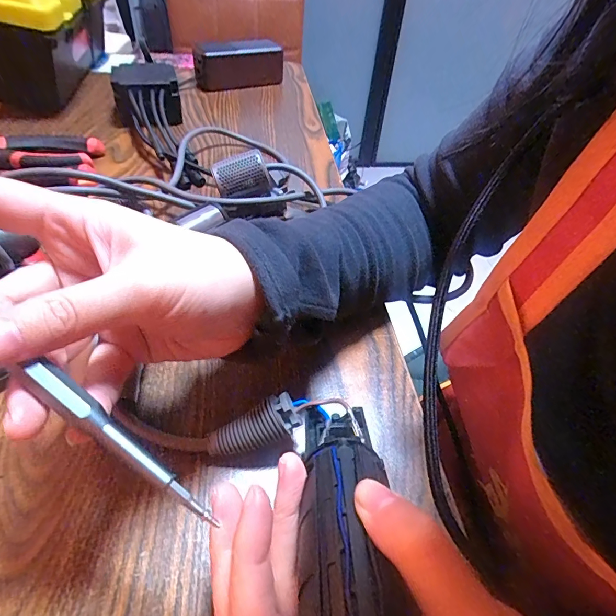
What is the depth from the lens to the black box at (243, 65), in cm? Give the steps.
Opposite edges: (194, 68), (283, 62)
Actual size across the line of sight ≈ 13.2 cm
Apparent size = √((283 − 194)² + (68 − 62)²) = 89 px
Focal length ≈ 400 px
Depth = focal length × actual size / apparent size = 400 × 13.2 / 89 = 59.3 cm
